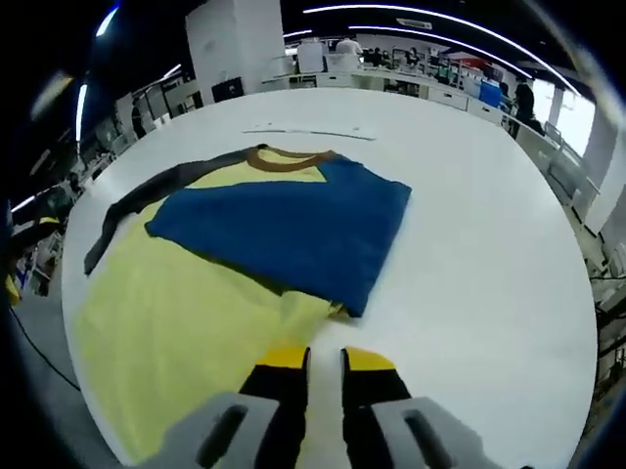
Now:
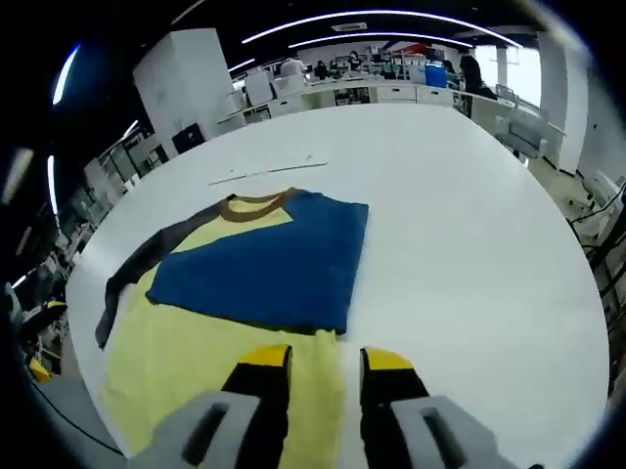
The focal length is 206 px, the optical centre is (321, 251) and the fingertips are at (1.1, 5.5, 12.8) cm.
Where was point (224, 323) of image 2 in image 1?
[221, 270]
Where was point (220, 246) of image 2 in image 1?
[239, 191]
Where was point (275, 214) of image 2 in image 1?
[307, 171]
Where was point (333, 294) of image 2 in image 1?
[356, 269]
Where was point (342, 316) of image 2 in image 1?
[362, 294]
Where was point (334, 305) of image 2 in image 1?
[354, 281]
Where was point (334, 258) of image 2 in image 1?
[365, 231]
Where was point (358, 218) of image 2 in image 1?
[398, 198]
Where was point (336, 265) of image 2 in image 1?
[367, 239]
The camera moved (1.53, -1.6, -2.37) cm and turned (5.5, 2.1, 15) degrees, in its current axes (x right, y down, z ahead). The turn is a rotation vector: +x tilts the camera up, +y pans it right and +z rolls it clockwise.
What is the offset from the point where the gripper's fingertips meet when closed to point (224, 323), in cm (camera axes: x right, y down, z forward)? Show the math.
Same point in image 1: (221, 270)
Lens distortion: too large to triangulate
Estimated depth ≈ 18.0 cm
Right of the camera ≈ -9.7 cm
Down from the camera ≈ 7.2 cm
Offset = (right, down, depth) - fingertips = (-9.7, 7.2, 18.0) - (1.1, 5.5, 12.8) = (-10.8, 1.7, 5.2) cm
Between the fingers? no
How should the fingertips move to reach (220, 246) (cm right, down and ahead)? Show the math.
Same point in image 1: (239, 191)
Lens distortion: too large to triangulate
Estimated depth ≈ 25.0 cm
Right of the camera ≈ -13.5 cm
Down from the camera ≈ -0.6 cm
Offset = (right, down, depth) - fingertips = (-13.5, -0.6, 25.0) - (1.1, 5.5, 12.8) = (-14.6, -6.1, 12.2) cm
Between the fingers? no
